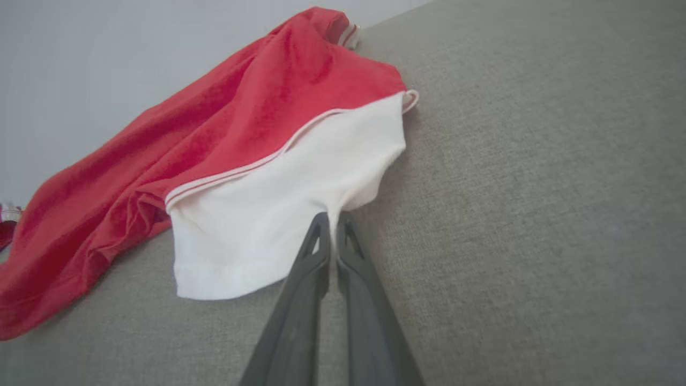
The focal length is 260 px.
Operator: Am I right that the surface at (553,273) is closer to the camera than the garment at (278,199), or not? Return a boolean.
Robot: True
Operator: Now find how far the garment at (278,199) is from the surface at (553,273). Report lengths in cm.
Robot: 13.1 centimetres.
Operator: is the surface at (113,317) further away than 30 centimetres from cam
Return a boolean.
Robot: False
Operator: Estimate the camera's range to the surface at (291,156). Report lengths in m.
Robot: 0.149 metres.
